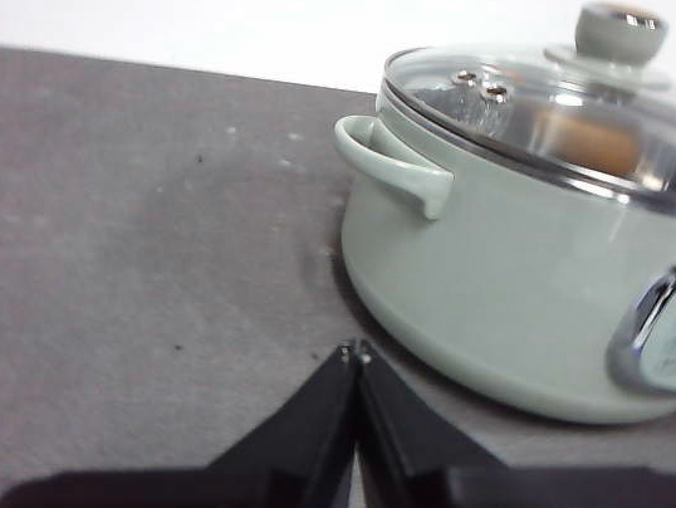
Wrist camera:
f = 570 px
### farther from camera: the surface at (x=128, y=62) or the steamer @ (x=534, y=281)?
The more distant is the surface at (x=128, y=62).

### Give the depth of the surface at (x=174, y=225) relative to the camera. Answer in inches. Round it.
Looks like 16 in.

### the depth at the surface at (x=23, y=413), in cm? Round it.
The surface at (x=23, y=413) sits about 25 cm away.

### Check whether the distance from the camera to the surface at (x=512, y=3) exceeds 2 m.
Nope

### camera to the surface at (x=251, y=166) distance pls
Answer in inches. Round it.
Around 20 in.

